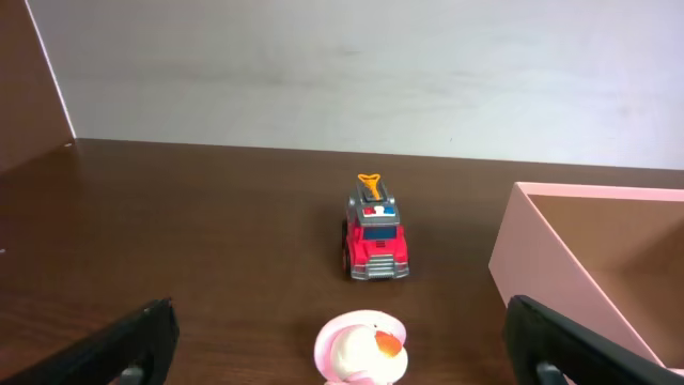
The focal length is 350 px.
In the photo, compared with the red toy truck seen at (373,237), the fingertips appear lower.
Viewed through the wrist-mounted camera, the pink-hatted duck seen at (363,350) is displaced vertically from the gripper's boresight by 12.0 cm down.
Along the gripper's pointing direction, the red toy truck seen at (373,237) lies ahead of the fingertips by 21.1 cm.
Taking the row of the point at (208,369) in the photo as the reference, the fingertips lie above it.
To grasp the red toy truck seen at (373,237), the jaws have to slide right.
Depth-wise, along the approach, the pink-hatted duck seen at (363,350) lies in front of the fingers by 8.8 cm.
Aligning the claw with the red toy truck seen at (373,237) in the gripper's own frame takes 2.9 cm right and 11.3 cm down.
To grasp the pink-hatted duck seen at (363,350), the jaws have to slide right.
